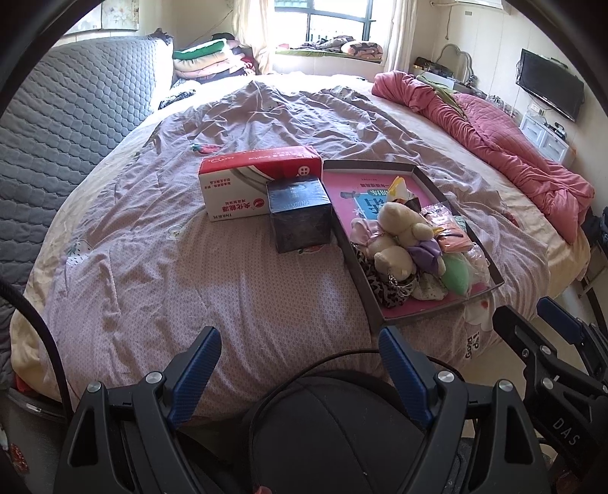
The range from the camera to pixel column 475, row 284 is 24.8 centimetres.
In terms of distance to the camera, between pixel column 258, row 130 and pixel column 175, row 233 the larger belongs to pixel column 258, row 130.
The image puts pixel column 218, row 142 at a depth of 51.8 centimetres.
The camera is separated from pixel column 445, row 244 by 23.5 centimetres.
